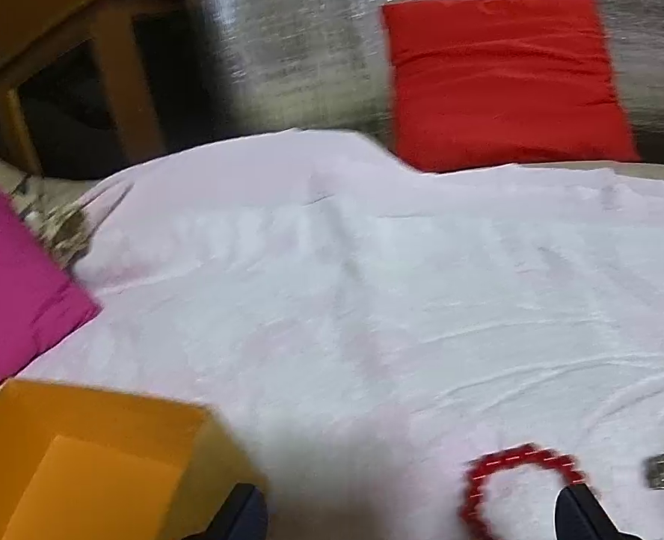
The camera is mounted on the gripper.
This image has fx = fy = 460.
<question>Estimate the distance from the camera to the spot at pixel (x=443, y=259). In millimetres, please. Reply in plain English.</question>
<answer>The depth is 369 mm.</answer>
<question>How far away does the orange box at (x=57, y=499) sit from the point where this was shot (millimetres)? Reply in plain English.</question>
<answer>Around 235 mm.</answer>
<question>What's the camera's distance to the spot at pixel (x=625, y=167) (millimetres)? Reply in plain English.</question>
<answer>Roughly 561 mm.</answer>
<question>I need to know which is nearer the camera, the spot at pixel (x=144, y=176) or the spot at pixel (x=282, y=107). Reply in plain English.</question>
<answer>Looks like the spot at pixel (x=144, y=176).</answer>
